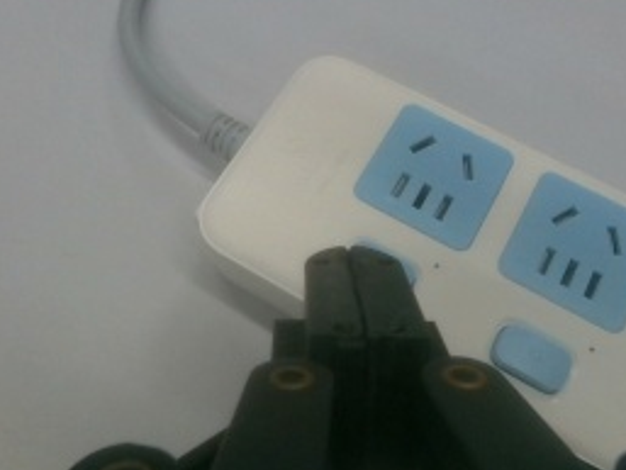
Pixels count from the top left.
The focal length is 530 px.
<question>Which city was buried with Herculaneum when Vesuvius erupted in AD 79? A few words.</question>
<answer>The Roman city of Pompeii</answer>
<question>Does pixel x=561, y=210 fall at a range of less than 230 millimetres from the camera? Write 1 for yes and 0 for no.</question>
<answer>1</answer>
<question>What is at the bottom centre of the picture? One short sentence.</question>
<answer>It is a black gripper with its fingers closed.</answer>
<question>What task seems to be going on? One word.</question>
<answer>Pressing</answer>
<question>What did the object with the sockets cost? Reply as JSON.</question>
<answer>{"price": null, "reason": "can't tell from the photo"}</answer>
<question>Which has more distance from the camera: pixel x=410, y=200 or pixel x=451, y=393? Reply in plain English.</question>
<answer>Pixel x=410, y=200 is deeper.</answer>
<question>How far from the camera would you say pixel x=49, y=417 is? Give it in mm. Reply in plain English.</question>
<answer>I'd estimate 148 millimetres.</answer>
<question>So which is further, the power strip located at x=517, y=256 or pixel x=347, y=405? Reply in plain English.</question>
<answer>The power strip located at x=517, y=256 is farther.</answer>
